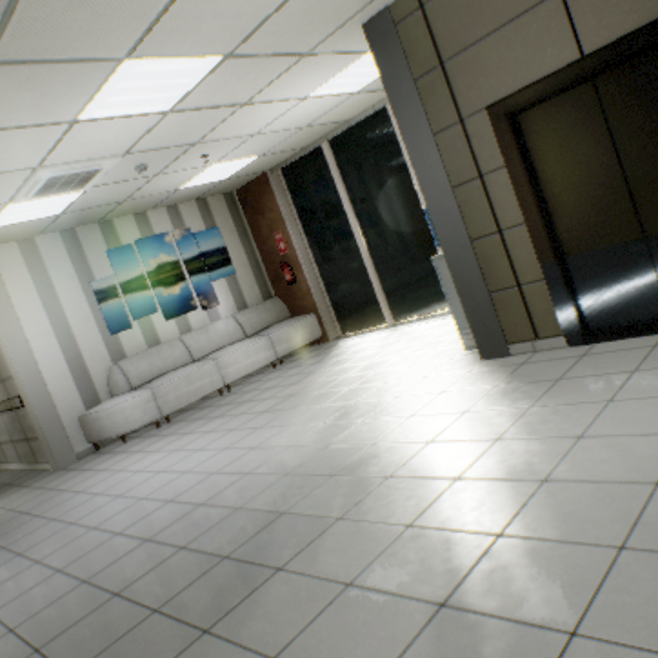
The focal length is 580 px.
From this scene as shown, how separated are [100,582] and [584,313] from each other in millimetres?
4270

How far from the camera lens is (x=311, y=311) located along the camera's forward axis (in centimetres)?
1084

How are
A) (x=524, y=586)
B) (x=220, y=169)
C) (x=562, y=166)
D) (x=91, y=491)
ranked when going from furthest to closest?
(x=220, y=169), (x=91, y=491), (x=562, y=166), (x=524, y=586)

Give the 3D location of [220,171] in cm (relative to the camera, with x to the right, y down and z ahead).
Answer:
(-173, -246, 893)

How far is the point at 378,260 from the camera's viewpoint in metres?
9.73

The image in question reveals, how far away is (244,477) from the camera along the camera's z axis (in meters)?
4.72

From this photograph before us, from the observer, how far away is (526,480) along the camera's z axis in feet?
10.2

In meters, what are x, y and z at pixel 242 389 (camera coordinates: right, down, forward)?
(-1.40, 0.95, 8.99)

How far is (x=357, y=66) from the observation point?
21.3ft

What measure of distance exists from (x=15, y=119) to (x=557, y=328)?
4.72m

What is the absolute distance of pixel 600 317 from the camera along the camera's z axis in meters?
5.06

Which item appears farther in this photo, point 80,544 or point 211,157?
point 211,157

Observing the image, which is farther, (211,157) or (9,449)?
(9,449)

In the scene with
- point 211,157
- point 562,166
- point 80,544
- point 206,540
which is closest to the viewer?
point 206,540

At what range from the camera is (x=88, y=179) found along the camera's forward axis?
630 cm

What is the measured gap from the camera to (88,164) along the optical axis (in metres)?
5.87

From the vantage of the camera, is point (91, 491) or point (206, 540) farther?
point (91, 491)

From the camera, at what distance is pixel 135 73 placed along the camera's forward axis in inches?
172

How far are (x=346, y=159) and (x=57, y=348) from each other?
5.38 m

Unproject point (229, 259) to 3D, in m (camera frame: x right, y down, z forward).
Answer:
(-1.90, -1.31, 10.67)

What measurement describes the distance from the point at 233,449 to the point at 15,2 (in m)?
4.08

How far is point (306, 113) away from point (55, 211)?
3537 mm

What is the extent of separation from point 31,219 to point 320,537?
608 cm
